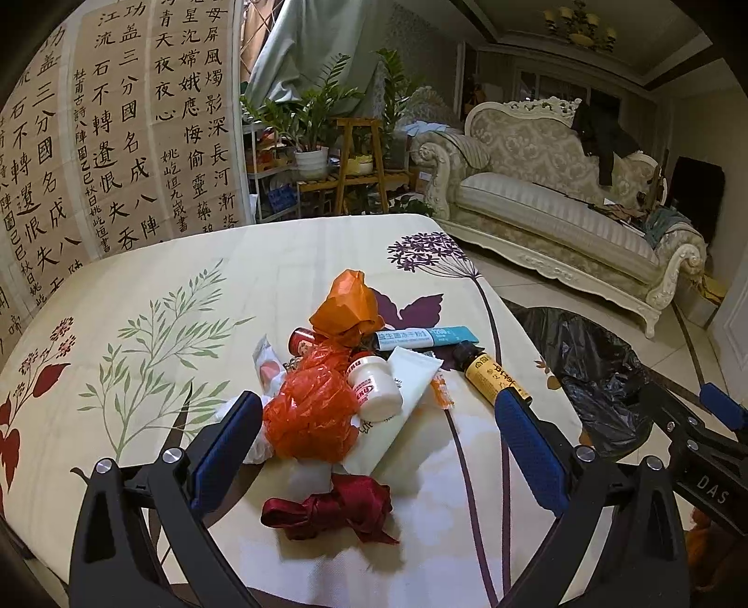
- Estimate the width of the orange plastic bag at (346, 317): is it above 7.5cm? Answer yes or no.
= No.
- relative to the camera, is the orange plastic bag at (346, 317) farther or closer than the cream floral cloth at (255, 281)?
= closer
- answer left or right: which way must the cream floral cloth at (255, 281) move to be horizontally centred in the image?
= right
